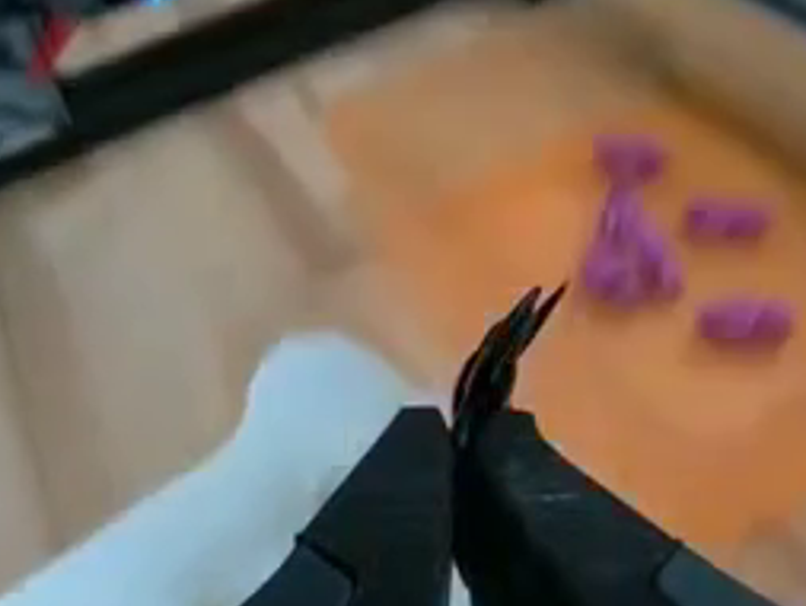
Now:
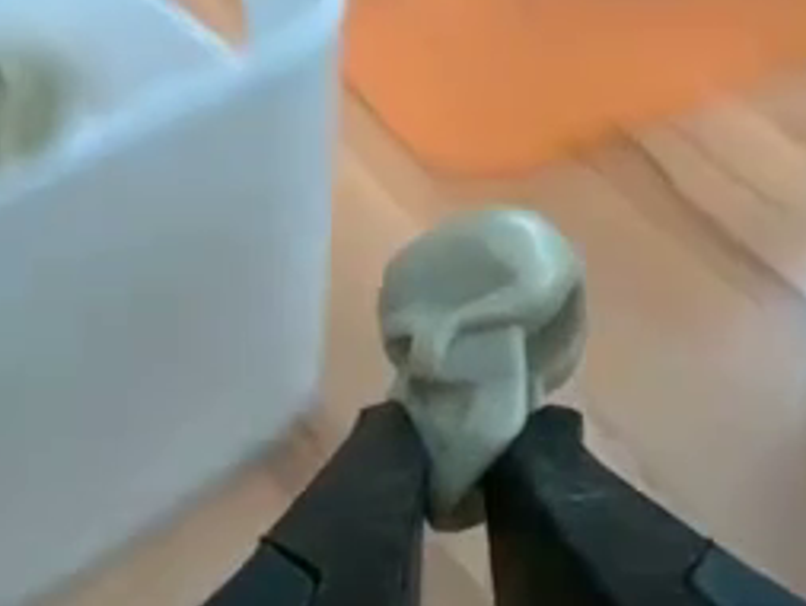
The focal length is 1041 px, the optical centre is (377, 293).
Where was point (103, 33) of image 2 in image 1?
hidden
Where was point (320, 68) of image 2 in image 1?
out of view
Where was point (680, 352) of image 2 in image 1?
out of view
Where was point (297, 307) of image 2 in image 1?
out of view
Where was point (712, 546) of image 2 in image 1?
on the gripper
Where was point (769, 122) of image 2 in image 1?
out of view
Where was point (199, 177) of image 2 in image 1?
out of view
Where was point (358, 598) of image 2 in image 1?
on the gripper
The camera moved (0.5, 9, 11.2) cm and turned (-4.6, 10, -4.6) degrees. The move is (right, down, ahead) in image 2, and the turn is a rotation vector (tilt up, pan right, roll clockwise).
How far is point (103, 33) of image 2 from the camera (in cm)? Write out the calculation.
Same point in image 1: hidden, so can't triangulate
Estimated depth ≈ 21.6 cm
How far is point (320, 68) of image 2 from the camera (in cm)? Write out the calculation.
Same point in image 1: out of view, so can't triangulate
Estimated depth ≈ 13.1 cm
